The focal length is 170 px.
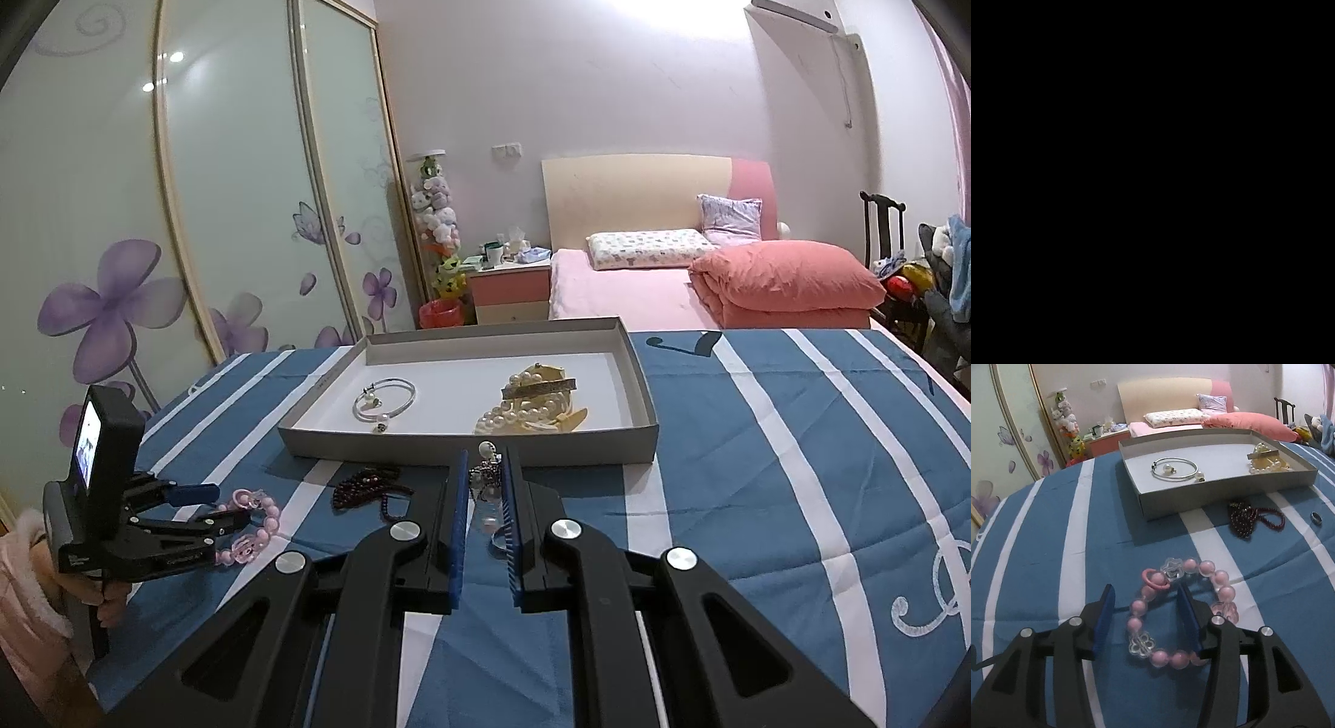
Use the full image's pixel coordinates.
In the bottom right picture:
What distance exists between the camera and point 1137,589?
13.3 centimetres

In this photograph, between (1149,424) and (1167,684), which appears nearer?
(1167,684)

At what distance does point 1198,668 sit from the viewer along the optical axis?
0.296 ft

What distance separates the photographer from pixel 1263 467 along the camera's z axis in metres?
0.204

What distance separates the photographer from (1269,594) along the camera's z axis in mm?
112

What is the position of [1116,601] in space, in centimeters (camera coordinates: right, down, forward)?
(-2.9, 4.3, 12.8)

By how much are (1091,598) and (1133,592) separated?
0.118 ft

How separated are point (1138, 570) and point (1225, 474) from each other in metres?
0.188

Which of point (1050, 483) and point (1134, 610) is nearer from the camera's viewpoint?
point (1134, 610)

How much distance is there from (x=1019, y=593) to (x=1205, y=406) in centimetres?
231.8

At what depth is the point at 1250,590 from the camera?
11.8 centimetres

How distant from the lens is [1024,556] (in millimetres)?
173

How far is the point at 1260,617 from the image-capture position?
0.339 feet

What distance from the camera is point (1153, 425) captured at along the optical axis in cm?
139.2

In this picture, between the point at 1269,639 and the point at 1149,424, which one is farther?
the point at 1149,424

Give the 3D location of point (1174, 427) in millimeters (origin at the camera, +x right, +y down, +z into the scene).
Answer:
(216, -1105, 1331)

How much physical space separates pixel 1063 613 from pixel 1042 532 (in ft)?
0.410
